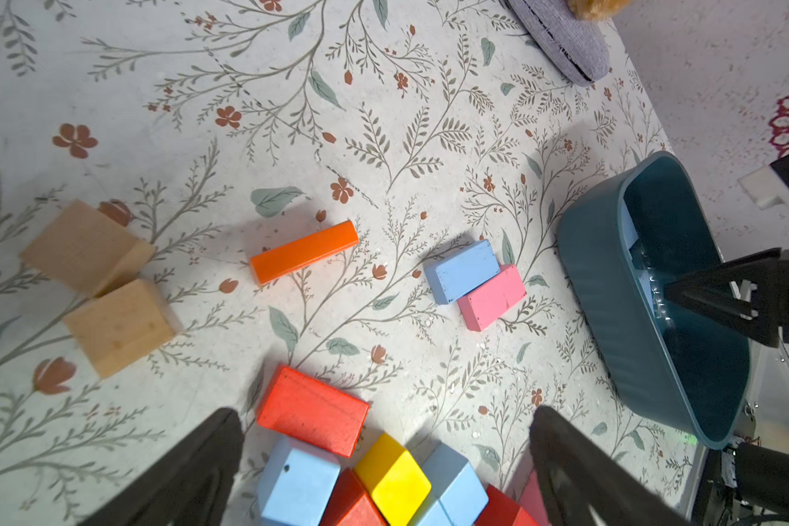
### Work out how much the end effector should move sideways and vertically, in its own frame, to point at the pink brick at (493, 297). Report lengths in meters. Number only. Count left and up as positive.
-0.083, -0.059

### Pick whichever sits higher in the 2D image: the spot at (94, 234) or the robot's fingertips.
the spot at (94, 234)

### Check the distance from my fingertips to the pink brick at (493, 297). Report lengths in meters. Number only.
0.178

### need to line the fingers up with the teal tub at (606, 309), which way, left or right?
right

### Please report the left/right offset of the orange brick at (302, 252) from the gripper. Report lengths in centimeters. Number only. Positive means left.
5.2

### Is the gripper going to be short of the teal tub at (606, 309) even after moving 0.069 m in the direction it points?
yes

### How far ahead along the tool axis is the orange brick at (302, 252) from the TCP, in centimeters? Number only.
9.5

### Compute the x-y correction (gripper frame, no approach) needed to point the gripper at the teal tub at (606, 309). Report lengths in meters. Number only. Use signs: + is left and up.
-0.203, -0.091

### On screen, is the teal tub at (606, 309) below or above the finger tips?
above

